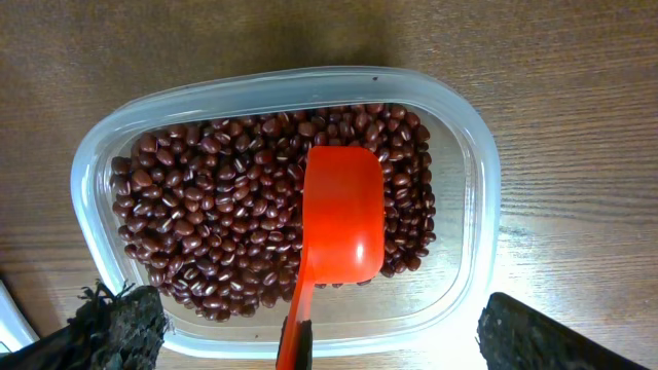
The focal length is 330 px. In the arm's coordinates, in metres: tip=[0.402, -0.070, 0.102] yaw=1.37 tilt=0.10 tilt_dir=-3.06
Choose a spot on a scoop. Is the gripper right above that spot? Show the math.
Scoop: pixel (343, 180)
Going straight down, the gripper lands at: (328, 249)
Offset right in the image ≈ 0.005 m
Offset up in the image ≈ 0.025 m
Image right, in the arm's axes = (cos(yaw), sin(yaw)) = (cos(1.37), sin(1.37)) = (0.199, 0.980)
Image up, in the arm's axes = (-sin(yaw), cos(yaw)) = (-0.980, 0.199)
Move = offset right × image right + offset up × image up = 0.005 × (0.199, 0.980) + 0.025 × (-0.980, 0.199) = (-0.024, 0.010) m
New position = tip + move = (0.402, -0.070) + (-0.024, 0.010) = (0.378, -0.060) m
Length of the move = √((-0.024)² + 0.010²) = 0.026 m
Lined up (within 0.02 m)? 0.026 ≥ 0.02, so no
